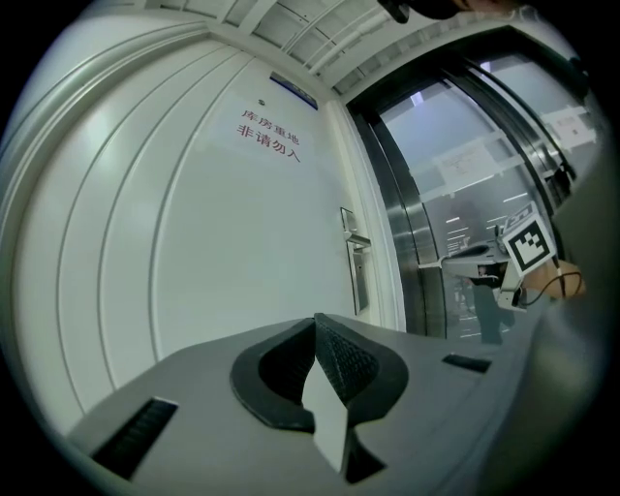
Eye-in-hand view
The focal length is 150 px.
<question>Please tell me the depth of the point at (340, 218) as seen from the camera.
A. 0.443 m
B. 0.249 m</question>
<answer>A.</answer>
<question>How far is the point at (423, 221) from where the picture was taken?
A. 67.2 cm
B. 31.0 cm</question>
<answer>A.</answer>
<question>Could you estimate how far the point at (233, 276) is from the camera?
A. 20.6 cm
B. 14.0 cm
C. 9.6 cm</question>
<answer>A.</answer>
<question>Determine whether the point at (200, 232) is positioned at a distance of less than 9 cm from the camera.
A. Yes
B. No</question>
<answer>B.</answer>
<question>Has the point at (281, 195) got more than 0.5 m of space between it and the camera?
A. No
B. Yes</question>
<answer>A.</answer>
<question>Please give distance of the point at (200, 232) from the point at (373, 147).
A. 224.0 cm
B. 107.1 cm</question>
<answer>B.</answer>
